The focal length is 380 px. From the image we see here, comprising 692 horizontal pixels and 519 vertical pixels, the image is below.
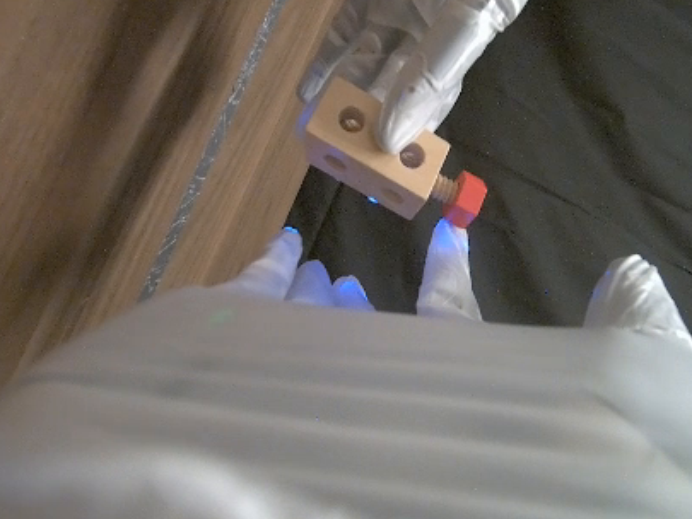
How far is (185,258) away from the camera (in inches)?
14.62

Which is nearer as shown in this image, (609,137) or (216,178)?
(216,178)

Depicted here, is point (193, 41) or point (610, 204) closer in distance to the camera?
point (193, 41)

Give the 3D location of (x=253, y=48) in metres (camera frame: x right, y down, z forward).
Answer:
(-0.074, -0.163, 0.333)

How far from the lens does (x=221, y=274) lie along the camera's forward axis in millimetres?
458

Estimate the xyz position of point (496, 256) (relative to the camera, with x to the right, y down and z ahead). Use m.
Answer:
(0.247, -0.004, 0.587)

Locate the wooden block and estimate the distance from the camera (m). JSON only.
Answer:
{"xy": [371, 149], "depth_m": 0.161}

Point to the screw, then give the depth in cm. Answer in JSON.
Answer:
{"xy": [462, 197], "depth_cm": 17.2}

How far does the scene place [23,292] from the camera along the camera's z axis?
0.234 meters

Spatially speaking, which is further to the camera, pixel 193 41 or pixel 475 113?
pixel 475 113

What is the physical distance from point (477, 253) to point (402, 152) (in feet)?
1.524

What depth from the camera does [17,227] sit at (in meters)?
0.215

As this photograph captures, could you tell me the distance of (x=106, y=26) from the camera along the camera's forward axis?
0.211 m

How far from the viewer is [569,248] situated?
1.901 feet

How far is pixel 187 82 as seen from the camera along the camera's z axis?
27.8 cm

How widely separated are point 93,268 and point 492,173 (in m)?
0.536

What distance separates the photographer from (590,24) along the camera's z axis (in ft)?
1.981

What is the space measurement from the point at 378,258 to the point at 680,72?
624 mm

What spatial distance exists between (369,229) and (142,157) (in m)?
0.366
